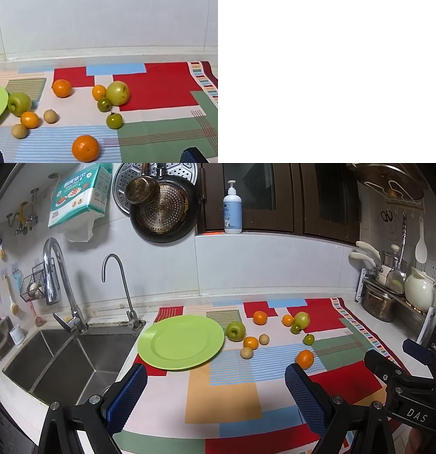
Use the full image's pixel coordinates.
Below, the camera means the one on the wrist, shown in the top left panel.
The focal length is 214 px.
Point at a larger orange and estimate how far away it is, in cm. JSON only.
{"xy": [85, 147], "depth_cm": 29.6}
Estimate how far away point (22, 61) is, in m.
0.57
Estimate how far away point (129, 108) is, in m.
0.43
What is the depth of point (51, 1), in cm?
51.2
